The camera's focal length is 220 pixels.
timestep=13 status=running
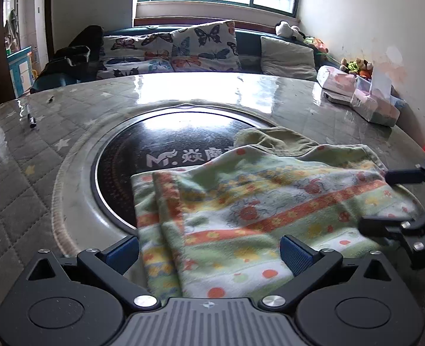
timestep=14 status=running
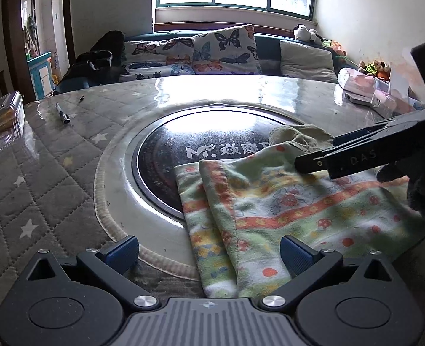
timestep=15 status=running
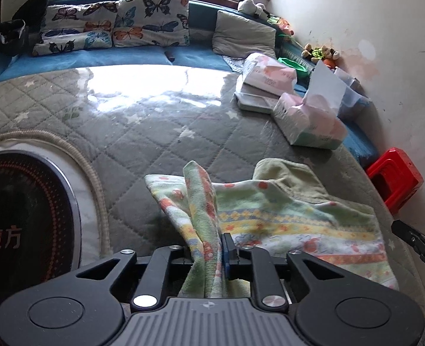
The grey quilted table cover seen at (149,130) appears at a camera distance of 270 mm.
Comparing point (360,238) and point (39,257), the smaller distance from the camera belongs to point (39,257).
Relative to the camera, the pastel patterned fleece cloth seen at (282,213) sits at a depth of 210 mm.
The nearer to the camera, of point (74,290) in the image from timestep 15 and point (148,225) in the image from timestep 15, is point (74,290) in the image from timestep 15.
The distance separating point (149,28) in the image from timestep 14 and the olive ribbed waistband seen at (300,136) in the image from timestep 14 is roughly 1990 mm.
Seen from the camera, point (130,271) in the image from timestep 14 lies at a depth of 137 mm.
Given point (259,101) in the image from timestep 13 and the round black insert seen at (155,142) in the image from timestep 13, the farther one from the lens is point (259,101) in the image from timestep 13.
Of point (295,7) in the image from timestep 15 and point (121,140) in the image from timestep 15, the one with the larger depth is point (295,7) in the image from timestep 15.
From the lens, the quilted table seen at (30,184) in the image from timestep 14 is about 200 mm away.
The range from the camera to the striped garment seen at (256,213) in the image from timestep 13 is 171 mm.
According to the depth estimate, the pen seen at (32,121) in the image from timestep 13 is 273 mm from the camera.
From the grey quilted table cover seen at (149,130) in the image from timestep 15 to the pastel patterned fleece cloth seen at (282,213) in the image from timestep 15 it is 188 mm.
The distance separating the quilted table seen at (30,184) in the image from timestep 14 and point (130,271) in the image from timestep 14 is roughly 184 mm.
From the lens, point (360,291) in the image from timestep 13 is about 53 mm away.
